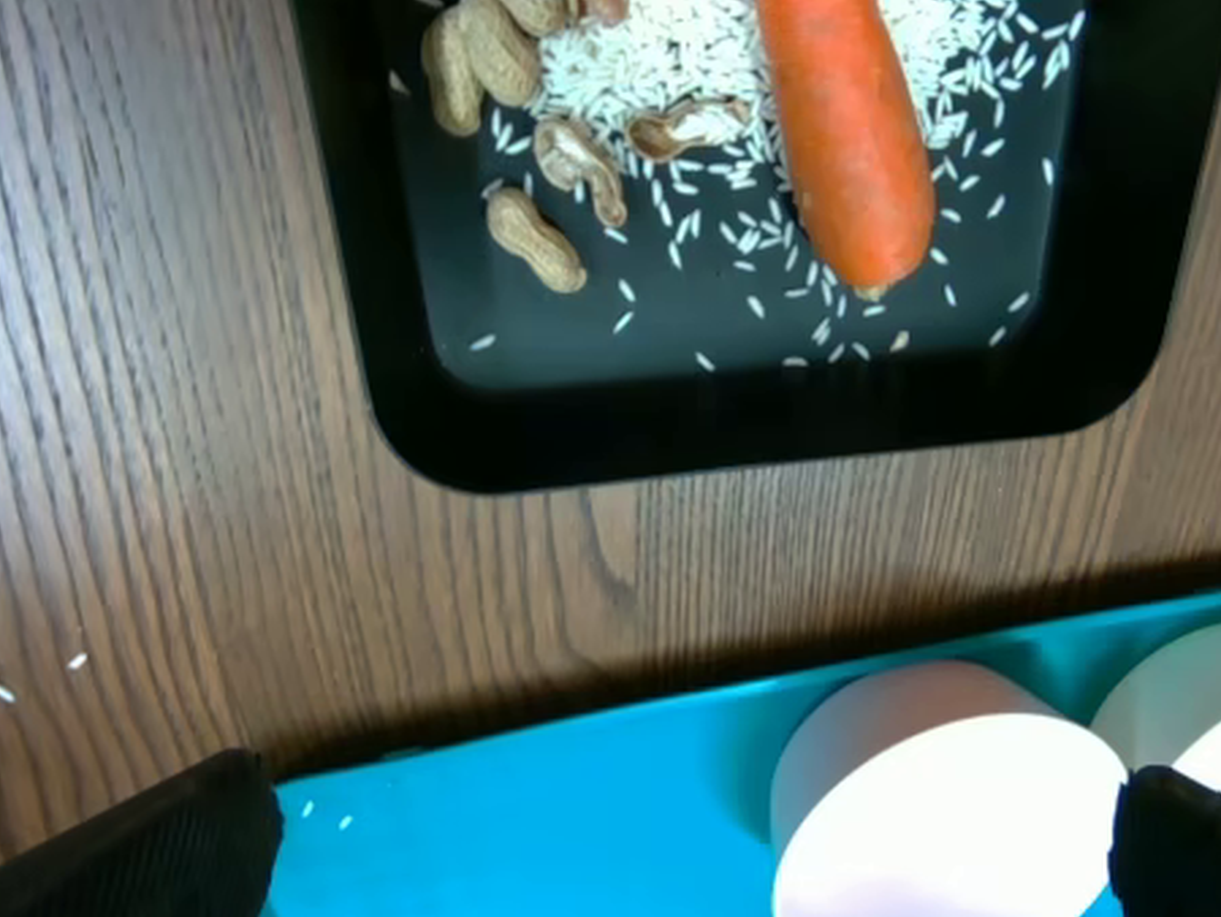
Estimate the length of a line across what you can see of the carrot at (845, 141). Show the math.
Physical size ≈ 2.9 cm
Opposite edges: (788, 153), (919, 128)
Size in the image = √((919 − 788)² + (153 − 128)²) = 133 px
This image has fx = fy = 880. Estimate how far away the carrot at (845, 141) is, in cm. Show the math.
Depth = focal length × physical size ÷ size in the image = 880 × 2.9 ÷ 133 = 19.2 cm
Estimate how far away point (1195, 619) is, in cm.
30.6
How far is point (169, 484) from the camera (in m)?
0.22
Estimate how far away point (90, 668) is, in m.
0.24
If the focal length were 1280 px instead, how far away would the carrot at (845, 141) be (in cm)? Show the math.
Depth = focal length × physical size ÷ size in the image = 1280 × 2.9 ÷ 133 = 27.9 cm
